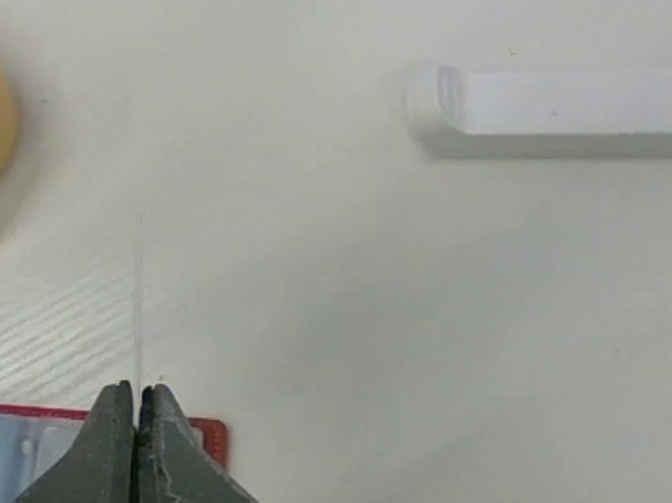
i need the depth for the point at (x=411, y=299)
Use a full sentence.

The point at (x=411, y=299) is at a depth of 13.5 in.

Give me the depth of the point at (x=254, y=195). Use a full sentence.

The point at (x=254, y=195) is at a depth of 13.9 in.

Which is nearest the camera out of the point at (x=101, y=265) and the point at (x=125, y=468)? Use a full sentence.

Between the point at (x=101, y=265) and the point at (x=125, y=468), the one closer to the camera is the point at (x=125, y=468).

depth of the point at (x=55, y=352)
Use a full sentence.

Measured from the camera, the point at (x=55, y=352) is 12.6 in away.

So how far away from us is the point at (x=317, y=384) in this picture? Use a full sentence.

Seen from the camera, the point at (x=317, y=384) lies at a depth of 12.9 in.

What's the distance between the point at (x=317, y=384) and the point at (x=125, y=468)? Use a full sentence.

The Euclidean distance from the point at (x=317, y=384) to the point at (x=125, y=468) measures 9.1 in.

